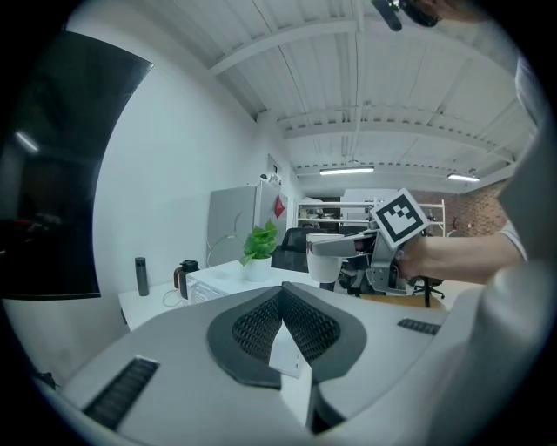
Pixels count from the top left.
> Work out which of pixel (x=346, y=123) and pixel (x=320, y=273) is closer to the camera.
Pixel (x=320, y=273) is in front.
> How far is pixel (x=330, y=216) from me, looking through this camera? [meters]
Estimated at 3.72 m.
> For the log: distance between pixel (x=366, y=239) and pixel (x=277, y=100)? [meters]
~2.10 m
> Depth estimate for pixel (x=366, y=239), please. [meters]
Pixel (x=366, y=239) sits about 0.18 m away.
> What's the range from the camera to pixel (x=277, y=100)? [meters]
The depth is 1.41 m.
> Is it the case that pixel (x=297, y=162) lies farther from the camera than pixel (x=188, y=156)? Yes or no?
Yes
